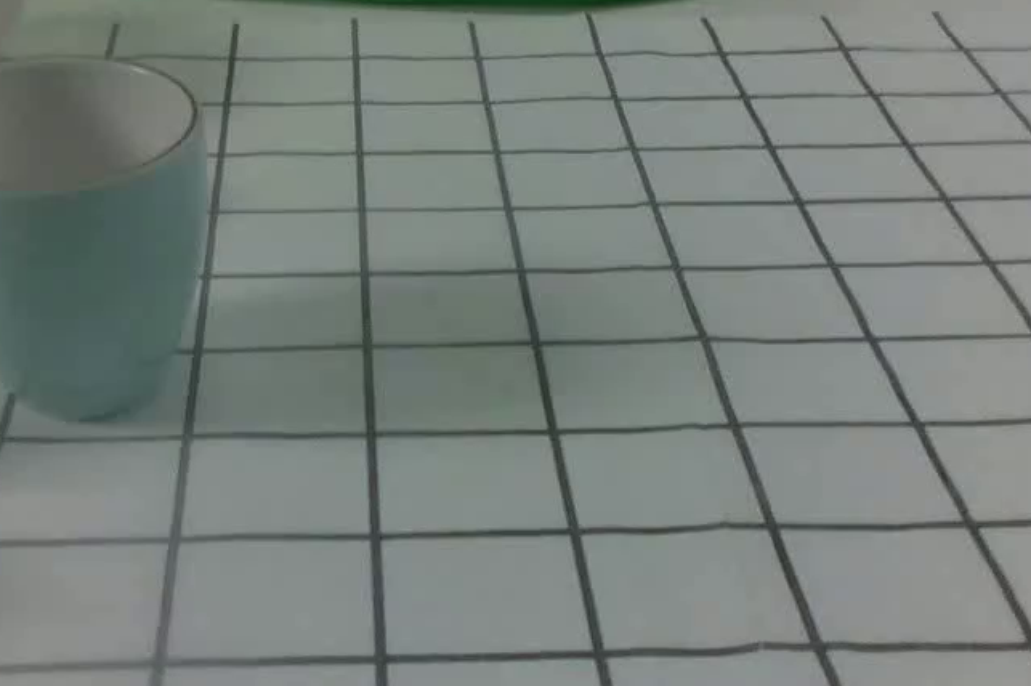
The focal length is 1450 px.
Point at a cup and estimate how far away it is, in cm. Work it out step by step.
Pixel: (52, 146)
Opposite edges: (39, 60), (75, 418)
Apparent span = √((75 - 39)² + (418 - 60)²) = 360 px
Physical span ≈ 9.2 cm
Depth = focal length · physical span / apparent span = 1450 · 9.2 / 360 = 37.1 cm
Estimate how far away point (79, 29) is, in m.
0.573
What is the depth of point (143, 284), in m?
0.351
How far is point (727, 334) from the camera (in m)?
0.411
